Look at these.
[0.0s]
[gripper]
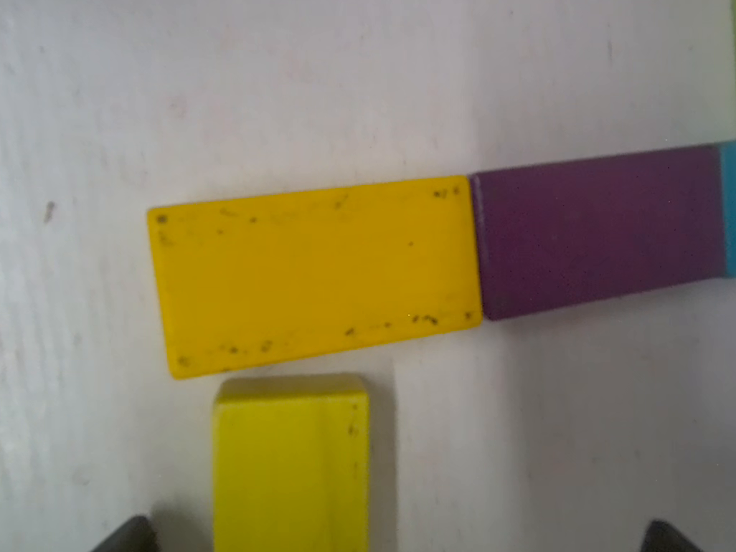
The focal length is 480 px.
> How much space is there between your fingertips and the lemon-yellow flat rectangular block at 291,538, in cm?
1.9 cm
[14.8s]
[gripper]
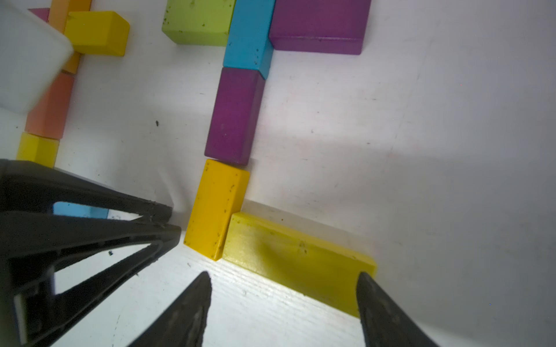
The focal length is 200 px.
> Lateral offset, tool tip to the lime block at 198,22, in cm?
6.1 cm to the left
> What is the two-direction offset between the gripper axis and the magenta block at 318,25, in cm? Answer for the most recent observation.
2.3 cm to the right, then 10.9 cm up
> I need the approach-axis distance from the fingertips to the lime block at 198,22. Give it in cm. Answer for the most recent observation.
10.9 cm
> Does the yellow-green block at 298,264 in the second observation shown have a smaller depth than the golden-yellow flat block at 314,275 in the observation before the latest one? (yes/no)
no
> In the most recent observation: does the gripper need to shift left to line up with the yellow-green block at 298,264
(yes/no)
no
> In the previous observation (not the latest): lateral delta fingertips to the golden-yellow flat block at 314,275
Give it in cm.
1.3 cm to the left
